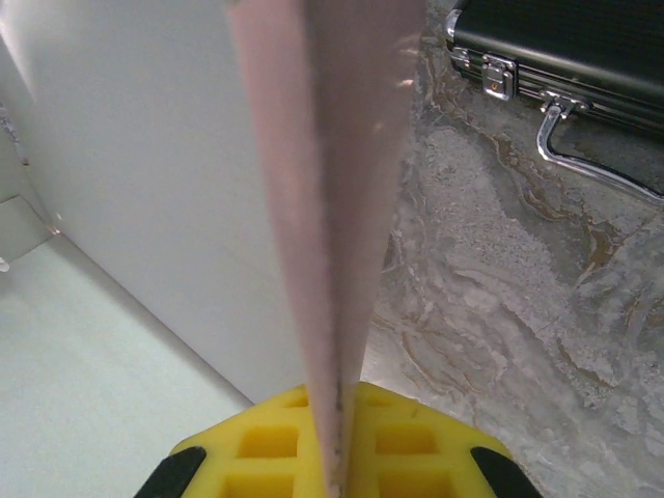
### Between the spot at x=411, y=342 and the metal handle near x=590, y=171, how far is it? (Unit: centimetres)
17.5cm

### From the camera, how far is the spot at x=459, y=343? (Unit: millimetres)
290mm

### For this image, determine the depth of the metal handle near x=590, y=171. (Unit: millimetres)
280mm

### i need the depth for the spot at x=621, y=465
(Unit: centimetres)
23.4cm

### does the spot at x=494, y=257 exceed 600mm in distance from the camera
no

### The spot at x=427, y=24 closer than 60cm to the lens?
yes

